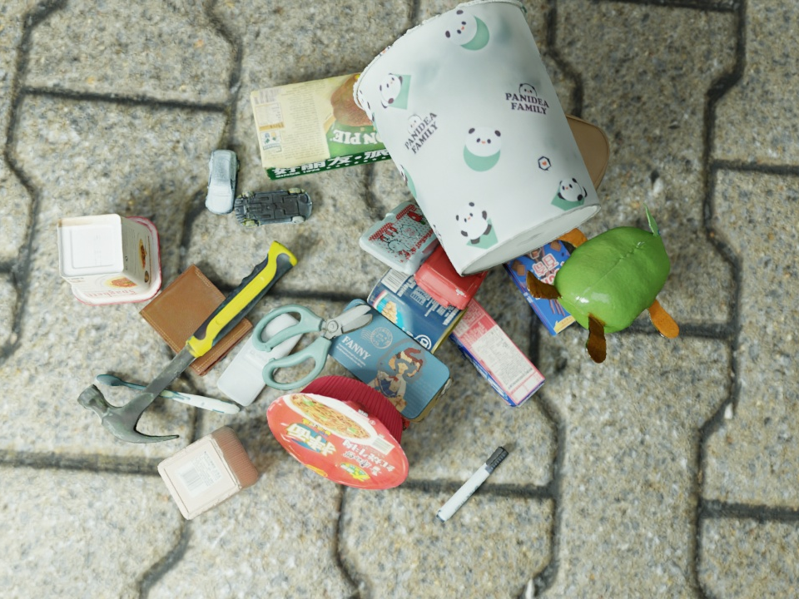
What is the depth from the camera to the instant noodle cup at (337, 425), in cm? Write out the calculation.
Opposite edges: (276, 398), (407, 477)
Actual span parallel to the image plane ~ 19.3 cm
Apparent span = sqrt((407 - 276)**2 + (477 - 398)**2) = 153 px
Focal length ~ 760 px
Distance = focal length * actual span / apparent span = 760 * 19.3 / 153 = 95.9 cm
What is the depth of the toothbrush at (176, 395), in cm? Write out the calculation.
Opposite edges: (96, 377), (239, 410)
Actual span parallel to the image plane ~ 19.6 cm
Apparent span = sqrt((239 - 96)**2 + (410 - 377)**2) = 147 px
Distance = focal length * actual span / apparent span = 760 * 19.6 / 147 = 101.3 cm
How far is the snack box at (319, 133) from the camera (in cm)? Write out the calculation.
Opposite edges: (259, 149), (374, 127)
Actual span parallel to the image plane ~ 16.3 cm
Apparent span = sqrt((374 - 259)**2 + (149 - 127)**2) = 117 px
Distance = focal length * actual span / apparent span = 760 * 16.3 / 117 = 105.9 cm
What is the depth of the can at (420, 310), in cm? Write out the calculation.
Opposite edges: (377, 282), (450, 333)
Actual span parallel to the image plane ~ 11.4 cm
Apparent span = sqrt((450 - 377)**2 + (333 - 282)**2) = 89 px
Distance = focal length * actual span / apparent span = 760 * 11.4 / 89 = 97.3 cm
